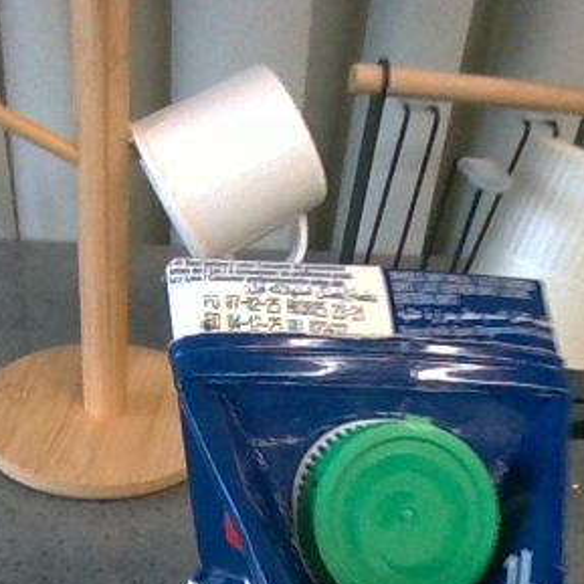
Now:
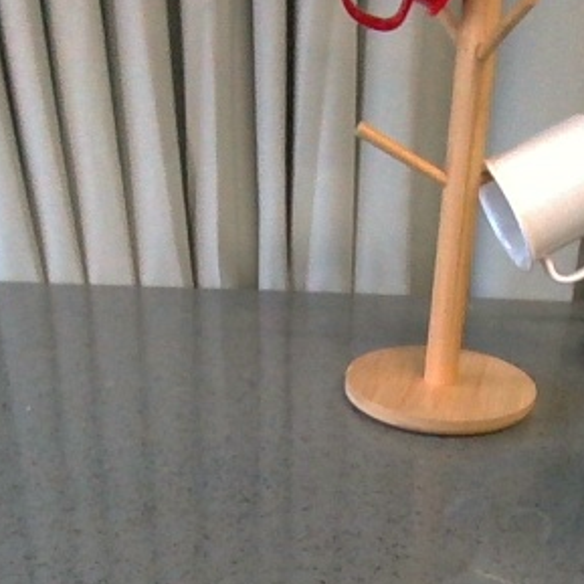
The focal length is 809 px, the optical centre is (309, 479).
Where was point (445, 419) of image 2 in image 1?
[103, 481]
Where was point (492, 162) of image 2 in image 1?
[140, 133]
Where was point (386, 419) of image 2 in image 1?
[26, 481]
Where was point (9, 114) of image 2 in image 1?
out of view
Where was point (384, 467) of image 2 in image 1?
[15, 569]
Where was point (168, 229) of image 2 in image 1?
out of view
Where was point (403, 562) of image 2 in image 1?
out of view
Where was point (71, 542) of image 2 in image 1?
out of view
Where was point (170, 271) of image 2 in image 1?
out of view
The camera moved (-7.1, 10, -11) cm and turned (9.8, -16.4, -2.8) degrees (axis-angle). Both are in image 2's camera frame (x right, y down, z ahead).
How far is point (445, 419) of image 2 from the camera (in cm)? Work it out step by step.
Match in image 1: (103, 481)
Lens distortion: small
Without the rotation = (103, 481) rotated by (-9.8, 16.4, 2.8) degrees = (335, 615)
Disparity in y = 615 - 419 = 196 px
Pixels from centre = 615 - 479 = 136 px
Depth = (focal length * move down - pixels from centre * move ahead) / disparity = (809 * 10 - 136 * (-11)) / 196 = (8090 - (-1496)) / 196 = 9586 / 196 = 48.9 cm
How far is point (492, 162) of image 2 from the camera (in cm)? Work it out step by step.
Match in image 1: (140, 133)
Lens distortion: small
Without the rotation = (140, 133) rotated by (-9.8, 16.4, 2.8) degrees = (390, 290)
Disparity in y = 290 - 162 = 128 px
Pixels from centre = 290 - 479 = -189 px
Depth = (focal length * move down - pixels from centre * move ahead) / disparity = (809 * 10 - (-189) * (-11)) / 128 = (8090 - 2079) / 128 = 6011 / 128 = 47.0 cm
